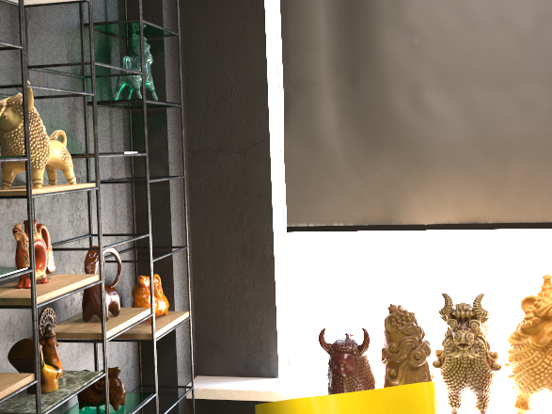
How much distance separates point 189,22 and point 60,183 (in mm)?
1340

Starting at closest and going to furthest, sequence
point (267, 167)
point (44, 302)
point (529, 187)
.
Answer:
point (44, 302) → point (529, 187) → point (267, 167)

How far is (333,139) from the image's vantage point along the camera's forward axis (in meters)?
4.10

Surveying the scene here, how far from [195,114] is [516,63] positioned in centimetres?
159

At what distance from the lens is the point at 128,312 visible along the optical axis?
3404mm

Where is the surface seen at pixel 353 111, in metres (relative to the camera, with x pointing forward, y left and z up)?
(4.09, -0.38, 0.47)

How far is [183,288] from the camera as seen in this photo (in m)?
4.18

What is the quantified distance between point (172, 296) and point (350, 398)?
1.36 metres

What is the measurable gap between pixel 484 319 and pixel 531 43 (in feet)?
4.41

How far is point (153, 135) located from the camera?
3997mm

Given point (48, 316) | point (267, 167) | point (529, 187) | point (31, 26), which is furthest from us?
point (267, 167)

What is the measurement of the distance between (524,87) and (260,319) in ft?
5.64

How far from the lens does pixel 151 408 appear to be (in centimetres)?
410

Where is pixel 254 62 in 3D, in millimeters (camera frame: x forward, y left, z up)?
(4165, 109, 729)

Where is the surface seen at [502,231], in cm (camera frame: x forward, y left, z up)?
(425, -114, -12)

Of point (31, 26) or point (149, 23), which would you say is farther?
point (149, 23)

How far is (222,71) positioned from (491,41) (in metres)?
1.32

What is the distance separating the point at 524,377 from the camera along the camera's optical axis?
338 centimetres

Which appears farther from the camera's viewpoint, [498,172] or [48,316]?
[498,172]

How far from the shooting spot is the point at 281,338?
435 cm

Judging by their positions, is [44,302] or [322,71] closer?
[44,302]

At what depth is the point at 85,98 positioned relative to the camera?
349cm

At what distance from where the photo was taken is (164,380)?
408 cm
